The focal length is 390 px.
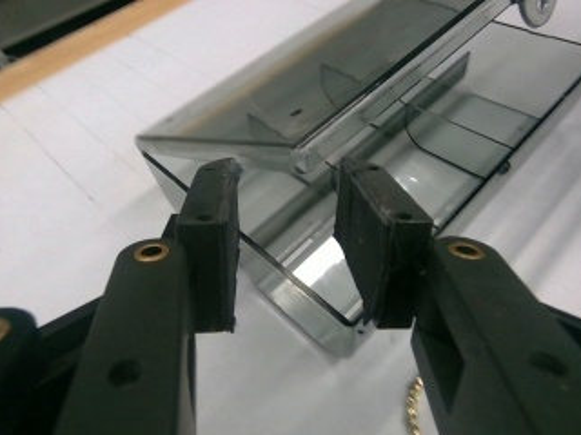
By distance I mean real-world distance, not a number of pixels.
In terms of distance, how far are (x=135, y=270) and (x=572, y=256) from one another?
18.4 centimetres

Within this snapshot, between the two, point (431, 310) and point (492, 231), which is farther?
point (492, 231)

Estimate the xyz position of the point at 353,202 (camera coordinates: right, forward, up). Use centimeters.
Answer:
(1.5, 9.6, 0.4)

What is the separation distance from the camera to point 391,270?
8.0cm

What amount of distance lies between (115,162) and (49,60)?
0.209 metres

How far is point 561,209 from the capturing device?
191mm

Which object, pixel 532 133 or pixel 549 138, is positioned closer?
pixel 532 133

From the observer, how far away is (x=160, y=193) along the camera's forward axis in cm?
21.9

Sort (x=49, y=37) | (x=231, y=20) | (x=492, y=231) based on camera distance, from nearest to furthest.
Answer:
(x=492, y=231) → (x=231, y=20) → (x=49, y=37)

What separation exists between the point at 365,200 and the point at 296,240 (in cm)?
10.1

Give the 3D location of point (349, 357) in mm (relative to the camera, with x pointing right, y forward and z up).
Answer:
(23, 155, -55)

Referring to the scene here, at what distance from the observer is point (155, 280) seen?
0.066 m

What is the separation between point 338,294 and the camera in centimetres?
17.3

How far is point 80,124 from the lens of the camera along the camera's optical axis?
0.265 metres

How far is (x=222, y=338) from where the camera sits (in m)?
0.165

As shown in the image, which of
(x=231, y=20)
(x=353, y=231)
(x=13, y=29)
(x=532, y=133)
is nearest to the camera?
(x=353, y=231)

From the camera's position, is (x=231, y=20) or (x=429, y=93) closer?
(x=429, y=93)

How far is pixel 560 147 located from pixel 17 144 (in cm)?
33.3

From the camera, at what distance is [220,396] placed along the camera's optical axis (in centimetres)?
15.0

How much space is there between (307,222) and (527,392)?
0.482 ft

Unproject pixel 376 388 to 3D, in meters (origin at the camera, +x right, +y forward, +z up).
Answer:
(0.032, 0.149, -0.064)

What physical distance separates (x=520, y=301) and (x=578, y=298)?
132 mm

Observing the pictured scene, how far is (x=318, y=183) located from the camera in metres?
0.194
